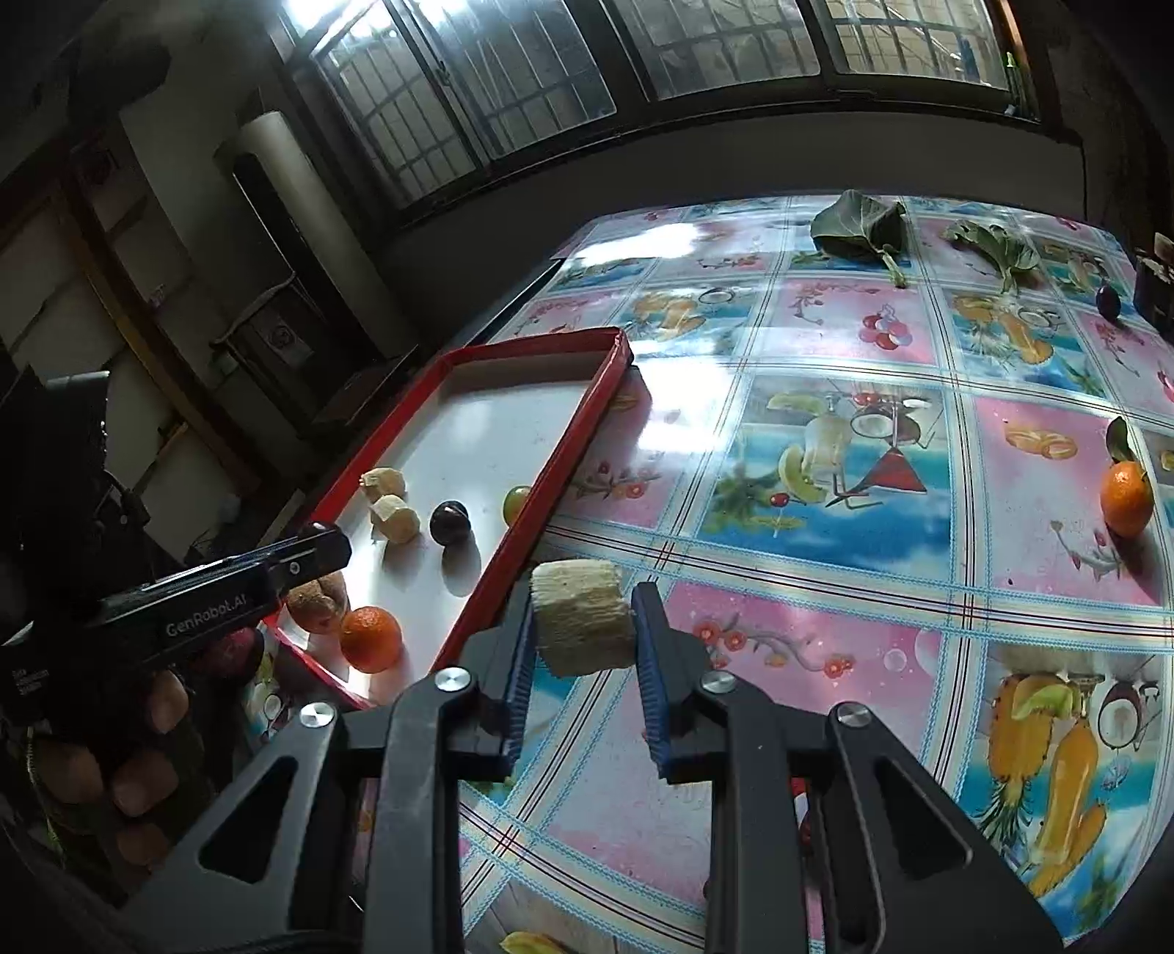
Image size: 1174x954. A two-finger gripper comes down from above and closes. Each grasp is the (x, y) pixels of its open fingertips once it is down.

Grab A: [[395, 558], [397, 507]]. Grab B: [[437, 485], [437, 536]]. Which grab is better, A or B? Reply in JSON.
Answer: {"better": "A", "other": "misses"}

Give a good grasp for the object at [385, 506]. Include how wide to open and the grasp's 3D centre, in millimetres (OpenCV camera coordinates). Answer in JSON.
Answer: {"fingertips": [[383, 552], [423, 505]], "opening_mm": 43, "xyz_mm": [-123, 31, 293]}

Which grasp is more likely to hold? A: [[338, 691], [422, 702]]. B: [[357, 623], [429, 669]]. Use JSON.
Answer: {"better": "B", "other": "slips"}

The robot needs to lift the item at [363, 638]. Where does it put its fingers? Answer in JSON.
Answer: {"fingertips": [[386, 689], [399, 611]]}

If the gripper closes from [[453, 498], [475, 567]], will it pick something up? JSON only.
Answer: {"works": true}

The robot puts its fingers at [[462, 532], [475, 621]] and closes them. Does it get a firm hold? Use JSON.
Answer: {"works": false, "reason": "finger_hits_object"}

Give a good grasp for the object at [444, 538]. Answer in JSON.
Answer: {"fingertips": [[430, 559], [486, 506]]}

